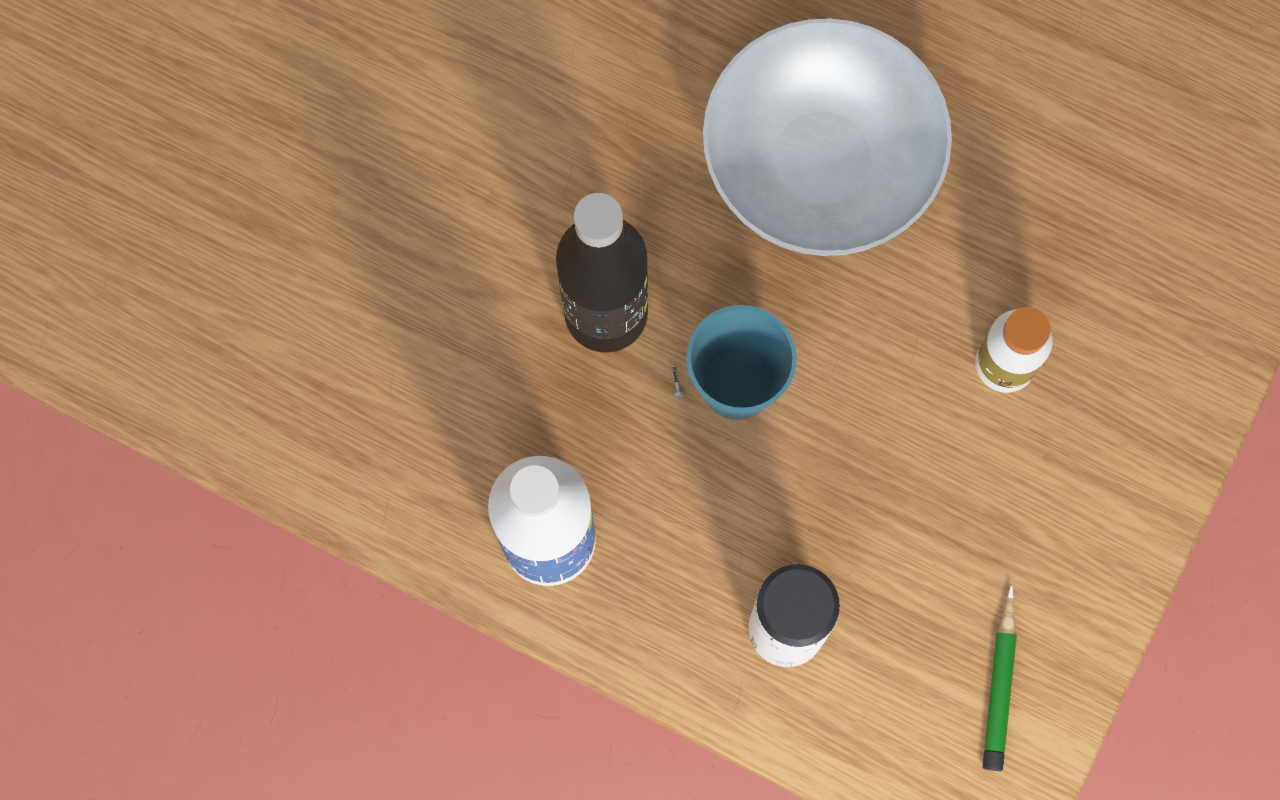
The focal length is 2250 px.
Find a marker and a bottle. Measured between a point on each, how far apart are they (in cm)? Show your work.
Marker: pixel (1000, 689), depth ≈ 153.8 cm
Bottle: pixel (603, 276), depth ≈ 144.6 cm
Gap in the image plane ≈ 38.6 cm
Depth gap = 153.8 - 144.6 = 9.2 cm
Distance = √(gap in the image plane² + depth gap²) = √(38.6² + 9.2²) = 39.7 cm
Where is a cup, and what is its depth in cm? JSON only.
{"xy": [741, 360], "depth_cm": 160.0}
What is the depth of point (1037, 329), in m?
1.506
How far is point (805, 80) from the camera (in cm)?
163.7
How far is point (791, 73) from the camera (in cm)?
163.3
